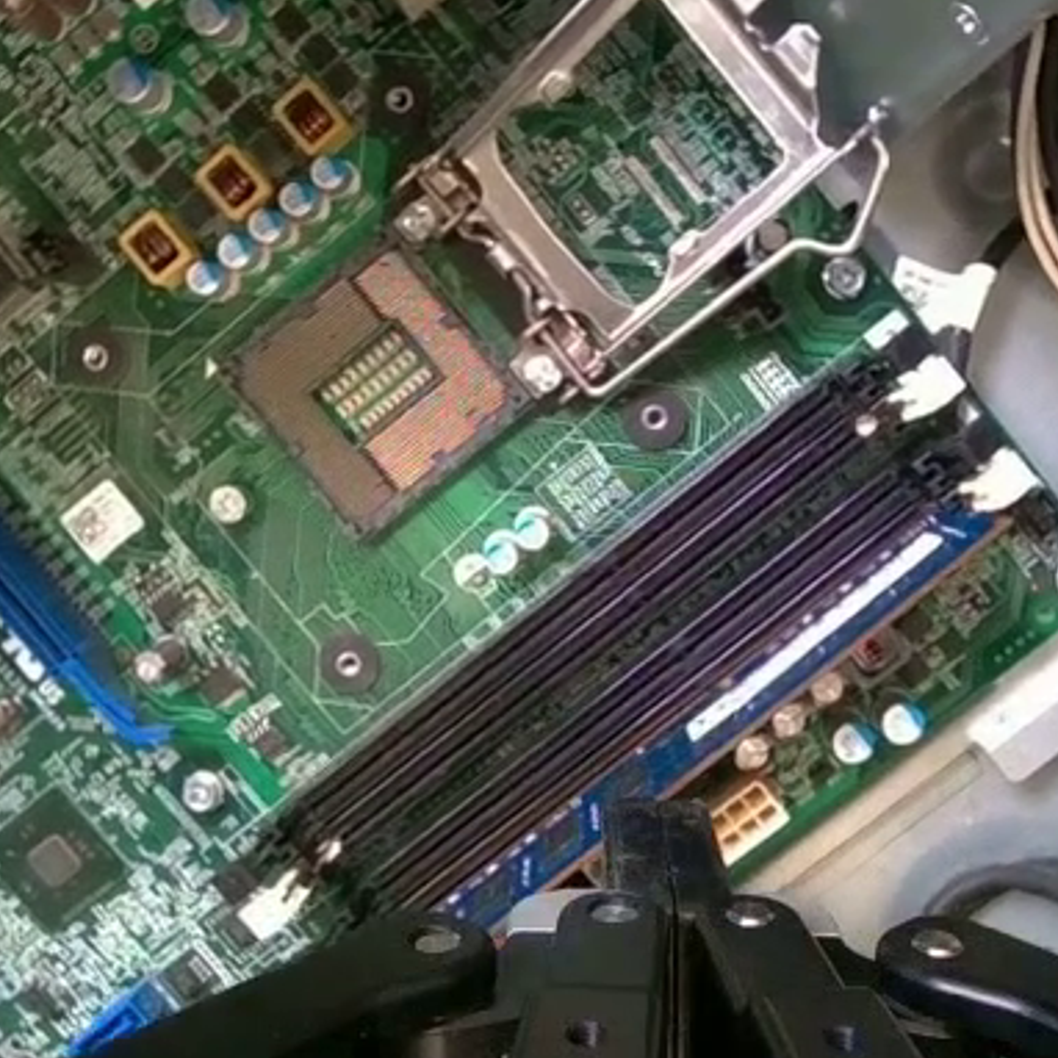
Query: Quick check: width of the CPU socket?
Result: Roughly 4.0 cm.
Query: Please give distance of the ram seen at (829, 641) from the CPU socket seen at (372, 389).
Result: Roughly 9.5 cm.
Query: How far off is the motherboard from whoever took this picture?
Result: Roughly 20.7 cm.
